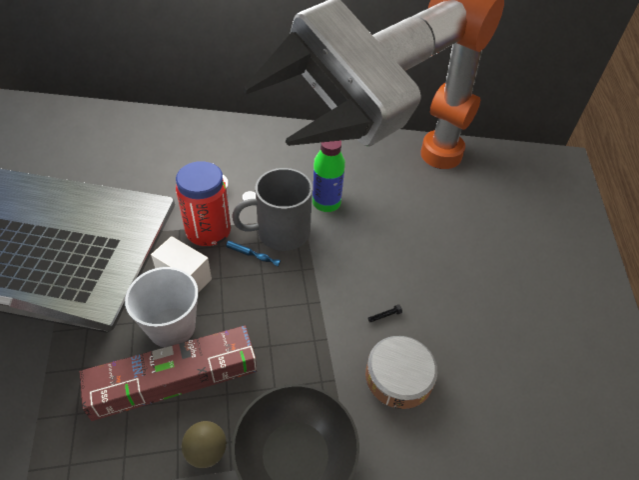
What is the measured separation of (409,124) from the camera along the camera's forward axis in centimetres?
110.5

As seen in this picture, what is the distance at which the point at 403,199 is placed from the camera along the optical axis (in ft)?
2.897

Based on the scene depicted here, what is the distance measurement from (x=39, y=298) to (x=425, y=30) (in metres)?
0.586

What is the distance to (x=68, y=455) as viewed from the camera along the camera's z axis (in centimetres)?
60.2

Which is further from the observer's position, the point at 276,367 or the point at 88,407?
the point at 276,367

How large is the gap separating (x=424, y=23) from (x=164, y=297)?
0.459 m

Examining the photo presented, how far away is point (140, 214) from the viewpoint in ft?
2.689

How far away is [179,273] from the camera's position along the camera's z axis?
0.681 meters

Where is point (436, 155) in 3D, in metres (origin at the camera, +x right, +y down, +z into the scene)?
(0.199, -0.143, 0.912)

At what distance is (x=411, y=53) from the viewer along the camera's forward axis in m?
0.501

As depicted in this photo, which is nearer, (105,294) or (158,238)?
(105,294)

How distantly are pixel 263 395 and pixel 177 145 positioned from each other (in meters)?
0.508

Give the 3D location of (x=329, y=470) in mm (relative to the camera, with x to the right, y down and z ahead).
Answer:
(12, 255, 596)

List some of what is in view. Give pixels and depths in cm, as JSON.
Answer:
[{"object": "cup", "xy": [164, 305], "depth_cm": 71.8}, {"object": "mug", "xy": [279, 220], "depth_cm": 75.1}]

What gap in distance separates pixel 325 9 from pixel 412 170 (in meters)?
0.488

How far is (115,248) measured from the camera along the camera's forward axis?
77.5 cm

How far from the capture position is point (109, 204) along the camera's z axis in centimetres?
83.0

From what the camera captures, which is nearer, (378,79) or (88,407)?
(378,79)
